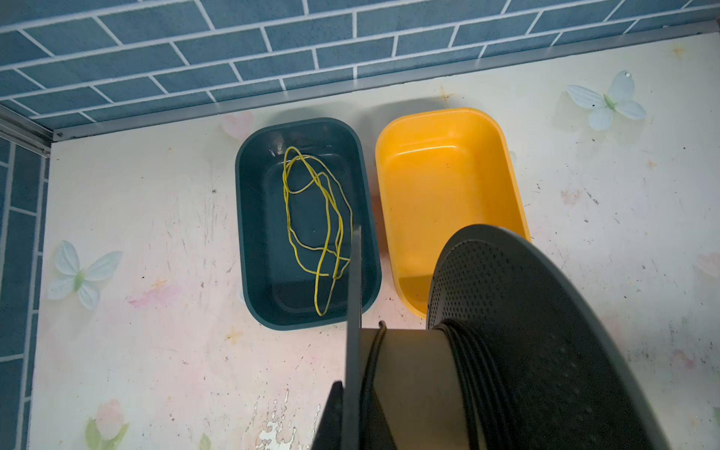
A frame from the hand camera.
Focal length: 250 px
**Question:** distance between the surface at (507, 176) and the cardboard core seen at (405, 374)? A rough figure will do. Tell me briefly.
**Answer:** ~0.29 m

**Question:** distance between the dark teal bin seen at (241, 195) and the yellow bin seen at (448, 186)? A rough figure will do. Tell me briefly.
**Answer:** ~0.29 m

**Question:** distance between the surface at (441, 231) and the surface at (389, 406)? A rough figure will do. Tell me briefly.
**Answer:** ~0.29 m

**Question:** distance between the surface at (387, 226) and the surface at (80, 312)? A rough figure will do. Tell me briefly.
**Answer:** ~0.46 m

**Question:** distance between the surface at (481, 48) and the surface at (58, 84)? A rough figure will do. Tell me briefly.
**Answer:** ~0.65 m

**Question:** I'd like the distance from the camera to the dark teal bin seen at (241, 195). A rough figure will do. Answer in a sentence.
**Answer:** It's about 0.32 m away.

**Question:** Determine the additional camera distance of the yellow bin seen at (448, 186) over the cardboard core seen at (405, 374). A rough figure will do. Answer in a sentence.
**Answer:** It's 0.26 m deeper.

